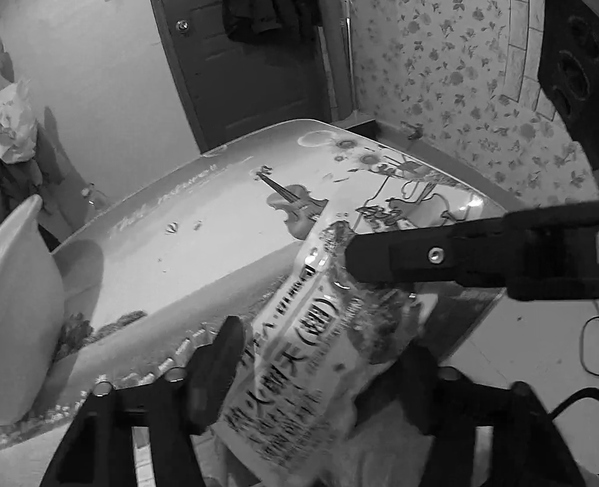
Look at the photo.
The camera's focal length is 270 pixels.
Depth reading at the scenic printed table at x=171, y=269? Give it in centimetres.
19.2 centimeters
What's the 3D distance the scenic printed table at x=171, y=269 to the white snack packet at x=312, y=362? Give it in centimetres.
14.0 centimeters
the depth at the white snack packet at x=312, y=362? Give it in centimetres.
10.3 centimeters
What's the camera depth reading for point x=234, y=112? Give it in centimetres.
143.1 centimeters
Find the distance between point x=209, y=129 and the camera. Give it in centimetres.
142.5 centimeters
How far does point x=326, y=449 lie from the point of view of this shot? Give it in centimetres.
9.0 centimeters
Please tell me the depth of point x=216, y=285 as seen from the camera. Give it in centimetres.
17.1 centimeters
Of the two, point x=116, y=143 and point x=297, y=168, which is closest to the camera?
Point x=297, y=168
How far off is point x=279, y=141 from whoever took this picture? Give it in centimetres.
32.7 centimeters
